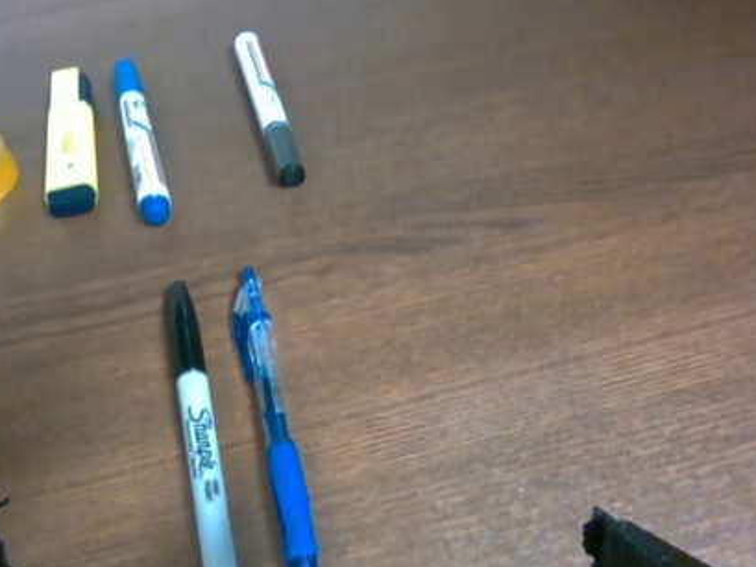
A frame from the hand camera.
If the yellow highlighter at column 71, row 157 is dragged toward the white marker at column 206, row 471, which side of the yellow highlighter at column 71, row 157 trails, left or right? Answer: left
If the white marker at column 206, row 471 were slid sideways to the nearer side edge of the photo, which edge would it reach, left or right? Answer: left
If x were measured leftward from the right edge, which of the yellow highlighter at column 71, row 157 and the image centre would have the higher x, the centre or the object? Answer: the object
